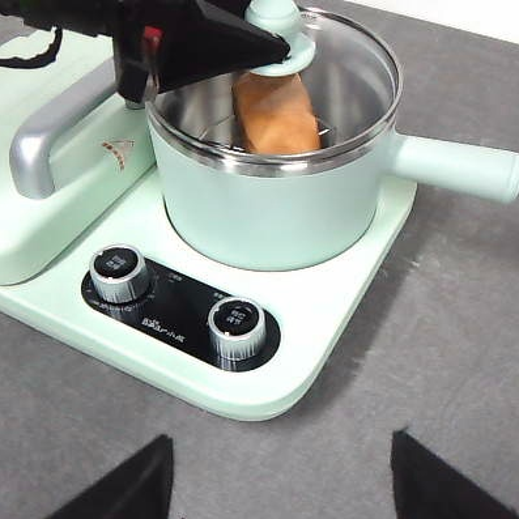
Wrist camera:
Operator: After going 10 cm forward, am I still short of the orange-brown wrinkled potato at pixel (275, 115)? Write 1 for yes and 0 for no.
Robot: 1
Operator: For the orange-brown wrinkled potato at pixel (275, 115), what's the left/right correction for the gripper? (in cm)
Robot: Left by 0.4 cm.
Operator: My camera shows the orange-brown wrinkled potato at pixel (275, 115); should I move up or down in this frame to point straight at it?
Robot: Up.
